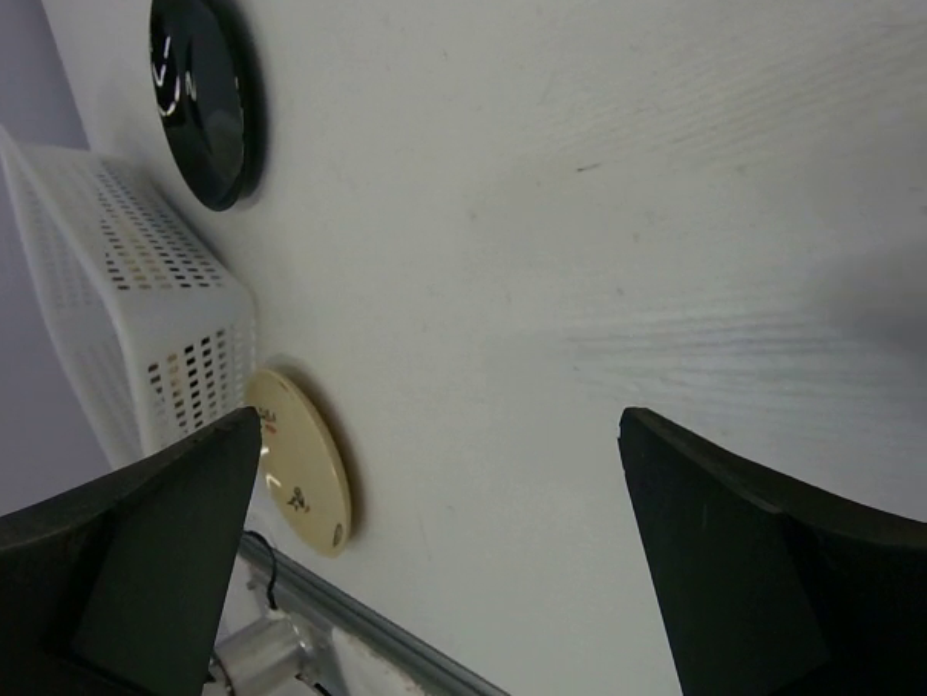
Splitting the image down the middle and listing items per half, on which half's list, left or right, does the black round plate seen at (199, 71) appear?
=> left
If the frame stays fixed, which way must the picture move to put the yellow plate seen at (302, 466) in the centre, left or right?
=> right
